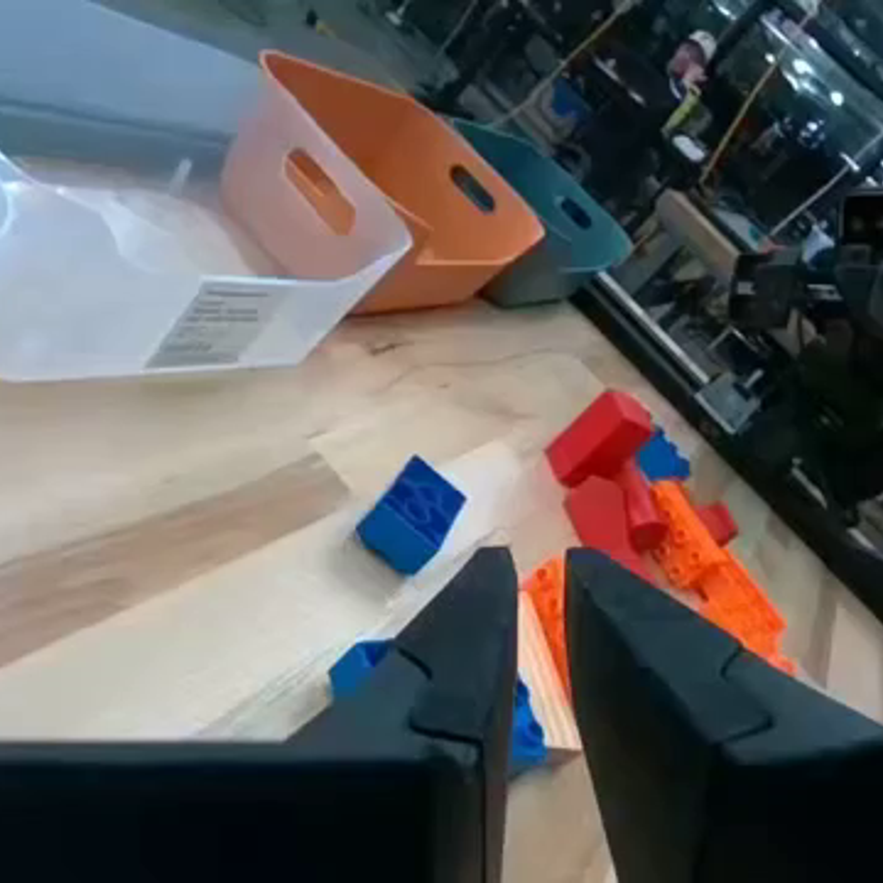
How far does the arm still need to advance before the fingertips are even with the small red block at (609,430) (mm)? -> 357 millimetres
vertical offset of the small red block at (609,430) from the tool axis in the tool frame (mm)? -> 97 millimetres down
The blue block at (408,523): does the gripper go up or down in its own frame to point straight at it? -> down
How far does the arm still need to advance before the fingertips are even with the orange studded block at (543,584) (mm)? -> 221 millimetres
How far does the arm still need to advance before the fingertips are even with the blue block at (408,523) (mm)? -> 199 millimetres
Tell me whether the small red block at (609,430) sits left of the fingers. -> no
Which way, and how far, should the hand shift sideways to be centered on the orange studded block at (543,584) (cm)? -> 2.7 centimetres right
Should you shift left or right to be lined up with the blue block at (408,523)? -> left
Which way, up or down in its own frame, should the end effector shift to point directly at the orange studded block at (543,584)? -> down
